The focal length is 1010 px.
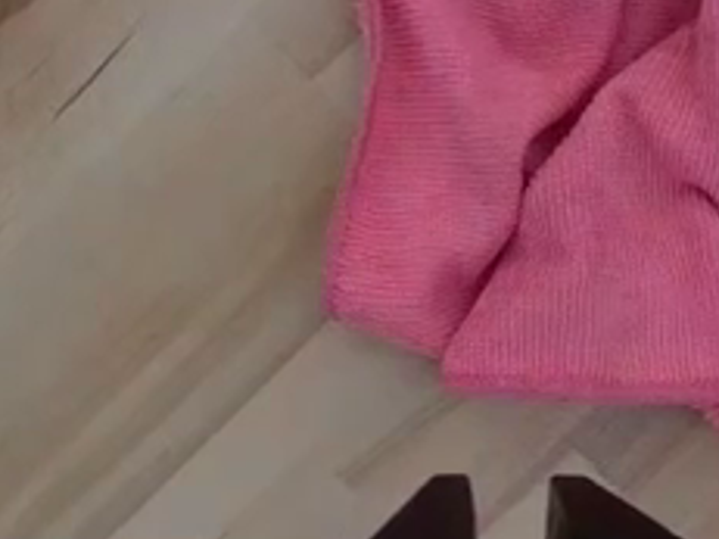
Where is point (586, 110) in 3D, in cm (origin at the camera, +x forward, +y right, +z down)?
(24.8, 5.6, -3.8)

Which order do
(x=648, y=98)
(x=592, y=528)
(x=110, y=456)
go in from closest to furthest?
(x=592, y=528) → (x=648, y=98) → (x=110, y=456)

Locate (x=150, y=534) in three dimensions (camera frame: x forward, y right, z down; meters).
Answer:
(0.272, -0.056, 0.072)

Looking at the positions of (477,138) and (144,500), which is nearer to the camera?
(477,138)

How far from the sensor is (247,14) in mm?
273

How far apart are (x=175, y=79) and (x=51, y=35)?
0.03m

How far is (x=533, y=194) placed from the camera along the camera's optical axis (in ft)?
0.80

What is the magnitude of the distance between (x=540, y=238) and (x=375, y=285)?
4.2 cm

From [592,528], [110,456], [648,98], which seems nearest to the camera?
[592,528]

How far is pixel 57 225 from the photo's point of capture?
0.27m

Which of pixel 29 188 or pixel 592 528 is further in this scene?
pixel 29 188

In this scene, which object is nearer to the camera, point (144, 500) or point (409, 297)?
point (409, 297)

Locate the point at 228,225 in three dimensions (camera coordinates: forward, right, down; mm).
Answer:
(273, -34, -11)

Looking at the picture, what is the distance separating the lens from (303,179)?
0.897 feet

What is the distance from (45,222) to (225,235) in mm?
47

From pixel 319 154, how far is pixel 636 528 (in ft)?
0.65

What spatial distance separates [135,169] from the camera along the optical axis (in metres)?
0.27

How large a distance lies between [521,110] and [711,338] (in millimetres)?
72

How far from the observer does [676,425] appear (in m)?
0.28

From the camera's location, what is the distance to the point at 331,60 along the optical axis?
274mm

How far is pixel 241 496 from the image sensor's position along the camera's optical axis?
0.894ft

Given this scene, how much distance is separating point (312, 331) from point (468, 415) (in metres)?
0.05

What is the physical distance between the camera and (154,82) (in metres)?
0.27
